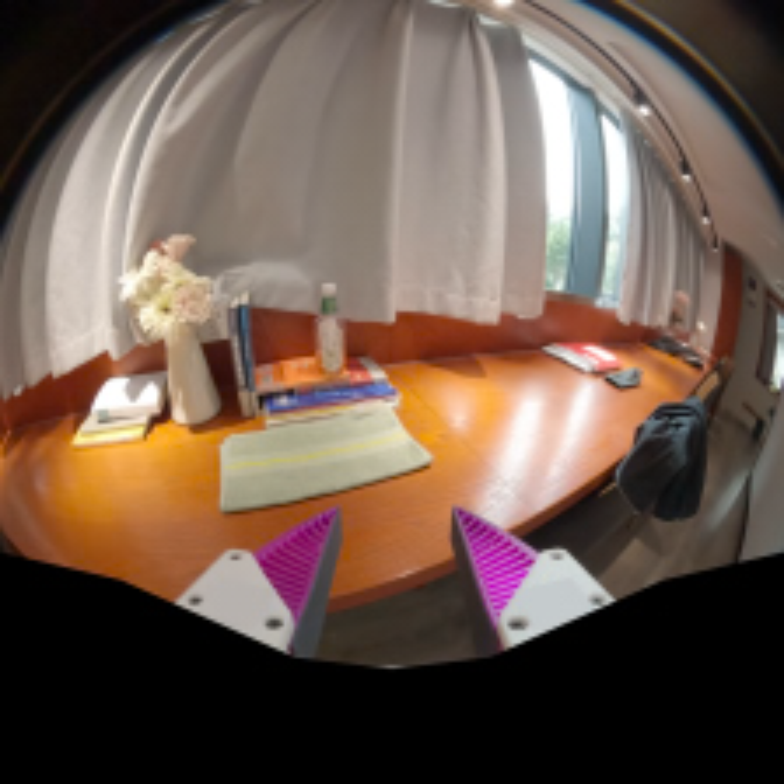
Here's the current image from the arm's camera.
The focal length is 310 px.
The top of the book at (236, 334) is 24 centimetres above the table.
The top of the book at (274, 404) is 3 centimetres above the table.
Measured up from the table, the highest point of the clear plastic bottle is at 25 centimetres.
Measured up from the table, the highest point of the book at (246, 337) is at 24 centimetres.
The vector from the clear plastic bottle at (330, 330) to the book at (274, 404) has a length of 20 centimetres.
